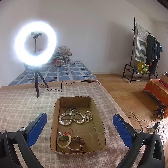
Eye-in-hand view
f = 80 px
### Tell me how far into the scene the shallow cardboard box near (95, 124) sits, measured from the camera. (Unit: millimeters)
299 mm

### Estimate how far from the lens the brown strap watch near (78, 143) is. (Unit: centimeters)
22 cm

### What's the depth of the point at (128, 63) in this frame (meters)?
2.01 m

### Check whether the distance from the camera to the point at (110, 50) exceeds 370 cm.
no

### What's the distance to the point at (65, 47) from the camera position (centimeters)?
112 cm

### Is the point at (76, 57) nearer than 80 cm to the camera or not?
no

